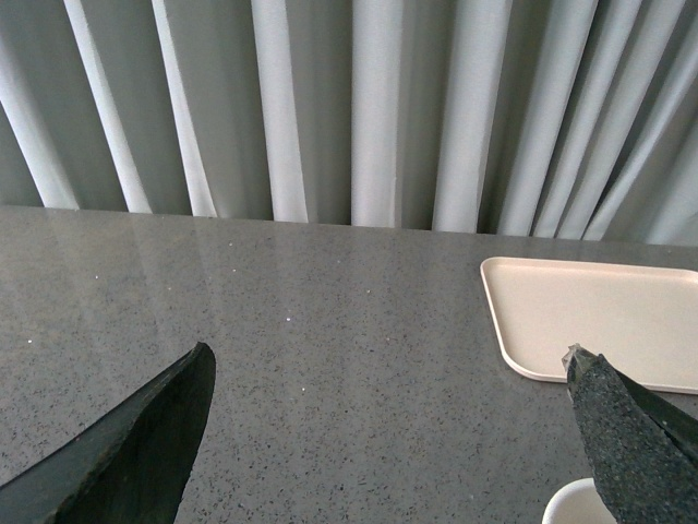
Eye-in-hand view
Is the distance from the camera to point 60,167 greater than the distance to point 647,276?
a. No
b. Yes
Answer: b
Is the distance from the camera to point 256,502 greater than the distance to point 40,240?
a. Yes
b. No
Answer: b
Is the distance from the camera to point 287,448 greater than the distance to point 604,191?
a. No
b. Yes
Answer: a
how far is point 647,276 from point 256,502 in real life
a. 56.1 cm
b. 171.2 cm
c. 98.0 cm
Answer: a
Quick one: depth of point 64,75?
a. 64.5 cm
b. 138.0 cm
Answer: a
What's the distance between point 64,75 and point 60,167?
a. 14.5 cm
b. 21.9 cm
c. 6.4 cm
d. 9.6 cm
Answer: a
Find the real distance, not the image one, between point 604,191 and point 40,240.
a. 21.3 cm
b. 85.5 cm
c. 33.8 cm
d. 53.8 cm
Answer: b
